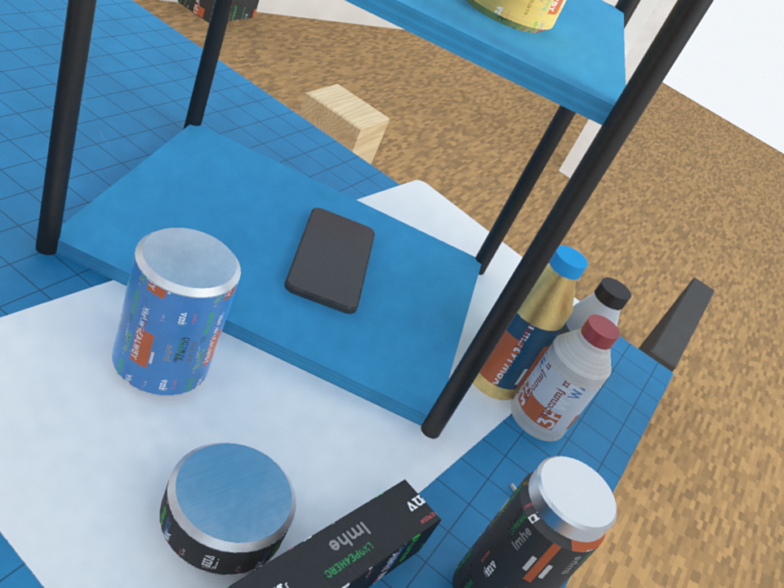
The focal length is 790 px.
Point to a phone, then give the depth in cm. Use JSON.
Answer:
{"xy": [331, 261], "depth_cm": 76.5}

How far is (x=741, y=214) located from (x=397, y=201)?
3004 mm

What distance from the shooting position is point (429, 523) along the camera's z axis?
21.42 inches

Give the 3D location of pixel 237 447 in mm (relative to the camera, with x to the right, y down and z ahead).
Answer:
(-106, 106, 539)

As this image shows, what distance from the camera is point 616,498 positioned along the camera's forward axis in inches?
70.74

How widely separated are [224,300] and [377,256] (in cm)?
28.6

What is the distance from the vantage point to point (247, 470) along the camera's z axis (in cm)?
52.7

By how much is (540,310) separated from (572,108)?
0.22m

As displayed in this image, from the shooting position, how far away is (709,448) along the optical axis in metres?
2.08

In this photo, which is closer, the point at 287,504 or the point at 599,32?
the point at 287,504

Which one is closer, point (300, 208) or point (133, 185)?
point (133, 185)

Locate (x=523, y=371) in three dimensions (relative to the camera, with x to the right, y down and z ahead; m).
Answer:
(0.121, 0.071, 0.718)

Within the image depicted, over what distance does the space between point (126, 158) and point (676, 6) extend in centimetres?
56.5

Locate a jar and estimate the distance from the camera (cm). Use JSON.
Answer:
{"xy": [541, 529], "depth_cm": 48.1}

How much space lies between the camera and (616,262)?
2.69 m

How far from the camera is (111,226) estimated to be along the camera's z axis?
0.70 metres

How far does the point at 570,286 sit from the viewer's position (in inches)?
26.45

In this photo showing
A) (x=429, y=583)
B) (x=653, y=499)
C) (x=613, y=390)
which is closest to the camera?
(x=429, y=583)

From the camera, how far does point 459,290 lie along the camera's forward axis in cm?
82.6
